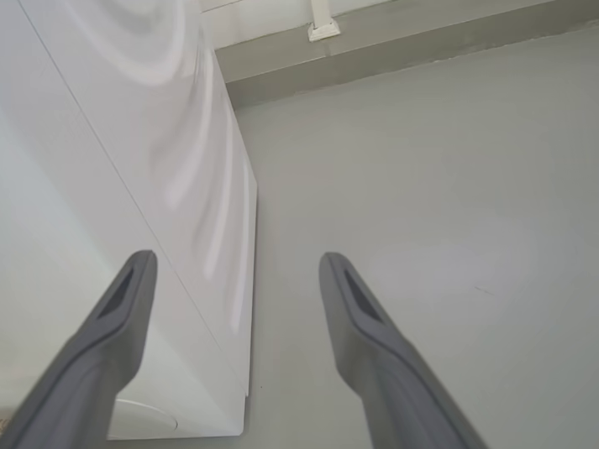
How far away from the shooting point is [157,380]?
13.08 inches

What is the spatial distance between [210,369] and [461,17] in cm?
94.6

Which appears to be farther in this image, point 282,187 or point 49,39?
point 282,187

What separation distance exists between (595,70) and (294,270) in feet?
2.30

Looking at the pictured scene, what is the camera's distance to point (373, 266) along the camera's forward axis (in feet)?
1.97

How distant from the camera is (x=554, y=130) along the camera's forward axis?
748 millimetres

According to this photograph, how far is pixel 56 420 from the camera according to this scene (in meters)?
0.06

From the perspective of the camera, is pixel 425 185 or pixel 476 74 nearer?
pixel 425 185

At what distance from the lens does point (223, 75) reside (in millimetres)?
1023

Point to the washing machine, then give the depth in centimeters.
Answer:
(67,105), 20.8 centimeters

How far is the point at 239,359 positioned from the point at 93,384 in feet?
1.36

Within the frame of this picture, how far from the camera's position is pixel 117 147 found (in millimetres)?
257

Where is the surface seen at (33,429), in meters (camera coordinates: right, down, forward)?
(-0.039, 0.031, 0.055)

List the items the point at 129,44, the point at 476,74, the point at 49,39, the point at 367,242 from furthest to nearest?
1. the point at 476,74
2. the point at 367,242
3. the point at 129,44
4. the point at 49,39

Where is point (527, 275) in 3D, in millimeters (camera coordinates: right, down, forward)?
(272, 63, 551)

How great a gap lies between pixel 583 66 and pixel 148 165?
0.91m

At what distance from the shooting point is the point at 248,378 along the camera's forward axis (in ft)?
1.61

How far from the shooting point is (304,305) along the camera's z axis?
57.0cm
